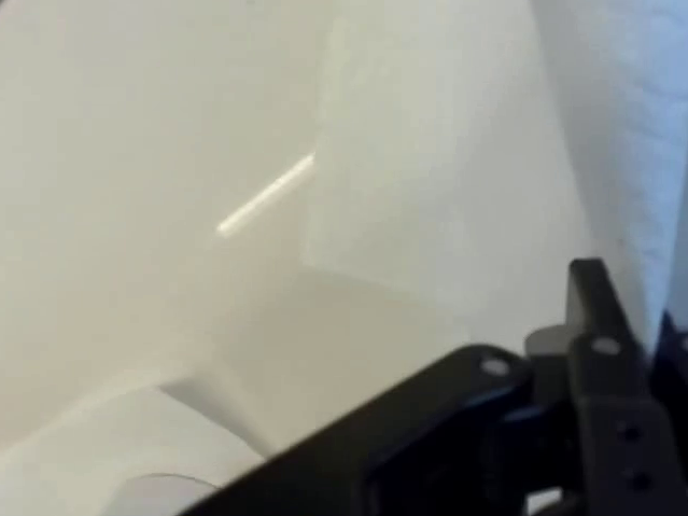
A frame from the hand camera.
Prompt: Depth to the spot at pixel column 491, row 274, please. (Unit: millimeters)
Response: 251

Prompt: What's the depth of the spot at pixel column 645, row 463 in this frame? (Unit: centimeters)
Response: 8.8

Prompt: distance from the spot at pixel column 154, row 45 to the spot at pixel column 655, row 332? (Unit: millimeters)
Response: 176

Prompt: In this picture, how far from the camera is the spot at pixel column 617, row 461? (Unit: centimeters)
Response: 8.9

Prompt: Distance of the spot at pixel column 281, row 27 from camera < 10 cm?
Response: No

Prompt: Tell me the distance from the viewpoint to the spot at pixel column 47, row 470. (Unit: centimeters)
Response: 35.7

